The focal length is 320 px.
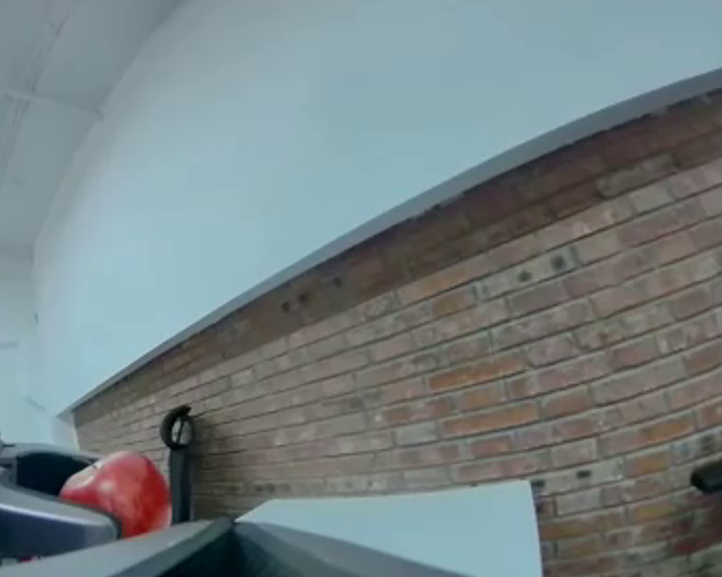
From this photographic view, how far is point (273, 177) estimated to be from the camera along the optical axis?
87.5 cm

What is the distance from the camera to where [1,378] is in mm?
1281

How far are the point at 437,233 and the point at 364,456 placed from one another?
60.9 cm

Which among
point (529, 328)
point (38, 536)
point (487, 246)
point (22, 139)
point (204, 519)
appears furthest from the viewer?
point (22, 139)

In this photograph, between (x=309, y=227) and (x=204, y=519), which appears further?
(x=204, y=519)

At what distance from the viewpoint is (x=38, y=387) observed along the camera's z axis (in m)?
1.492

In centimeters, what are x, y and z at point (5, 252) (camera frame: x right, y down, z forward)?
(-291.8, -54.2, 167.9)

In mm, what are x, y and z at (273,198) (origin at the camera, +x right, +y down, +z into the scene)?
(-227, -255, 868)

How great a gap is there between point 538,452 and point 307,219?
77.1cm

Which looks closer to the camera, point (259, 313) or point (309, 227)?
point (309, 227)

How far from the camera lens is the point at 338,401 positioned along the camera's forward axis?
0.861 meters

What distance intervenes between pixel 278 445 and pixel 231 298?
49.5cm

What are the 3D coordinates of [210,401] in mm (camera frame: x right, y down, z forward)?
(-549, 415, 1037)

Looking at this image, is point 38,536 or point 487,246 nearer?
point 38,536

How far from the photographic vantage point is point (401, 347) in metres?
0.826

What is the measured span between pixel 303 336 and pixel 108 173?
1409mm

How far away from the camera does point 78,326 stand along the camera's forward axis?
1313 mm

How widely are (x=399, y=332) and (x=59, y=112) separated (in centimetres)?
223.7

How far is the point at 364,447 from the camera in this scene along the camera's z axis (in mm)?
809

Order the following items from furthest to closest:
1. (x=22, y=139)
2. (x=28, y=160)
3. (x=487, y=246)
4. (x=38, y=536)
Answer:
(x=28, y=160) → (x=22, y=139) → (x=487, y=246) → (x=38, y=536)

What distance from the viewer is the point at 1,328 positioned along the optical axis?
4.691 feet

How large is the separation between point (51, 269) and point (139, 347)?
1468 millimetres

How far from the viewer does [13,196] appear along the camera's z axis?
1.458 metres
